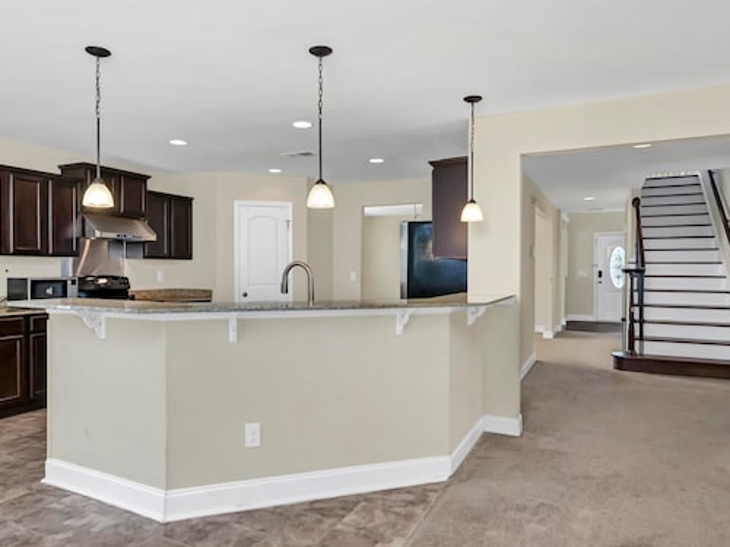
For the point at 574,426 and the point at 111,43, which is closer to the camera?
the point at 111,43

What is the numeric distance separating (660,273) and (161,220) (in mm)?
6534

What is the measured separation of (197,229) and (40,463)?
372cm

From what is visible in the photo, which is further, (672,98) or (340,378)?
(672,98)

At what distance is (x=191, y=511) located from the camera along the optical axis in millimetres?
2690

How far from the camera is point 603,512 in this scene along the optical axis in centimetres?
282

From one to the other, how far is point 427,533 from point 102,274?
4.41m

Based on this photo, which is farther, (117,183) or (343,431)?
(117,183)

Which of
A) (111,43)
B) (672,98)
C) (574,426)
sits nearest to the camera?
(111,43)

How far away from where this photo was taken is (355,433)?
9.98ft

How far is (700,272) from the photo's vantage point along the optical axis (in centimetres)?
738

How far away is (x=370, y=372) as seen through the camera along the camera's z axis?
121 inches

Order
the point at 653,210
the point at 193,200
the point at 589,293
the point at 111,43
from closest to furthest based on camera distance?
the point at 111,43 < the point at 193,200 < the point at 653,210 < the point at 589,293

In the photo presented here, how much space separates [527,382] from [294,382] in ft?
12.3

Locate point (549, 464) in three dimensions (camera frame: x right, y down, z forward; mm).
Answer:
(1180, 1225, 3517)

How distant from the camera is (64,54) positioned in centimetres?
302

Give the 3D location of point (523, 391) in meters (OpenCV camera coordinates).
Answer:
(1.60, 1.20, 5.56)

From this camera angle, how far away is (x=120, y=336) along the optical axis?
280 cm

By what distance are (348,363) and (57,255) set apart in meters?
3.51

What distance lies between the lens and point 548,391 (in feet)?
18.2

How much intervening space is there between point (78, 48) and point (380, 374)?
7.99ft

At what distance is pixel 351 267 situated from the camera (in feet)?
24.5

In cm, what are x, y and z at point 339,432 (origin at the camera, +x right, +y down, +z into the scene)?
(-14, 88, 301)
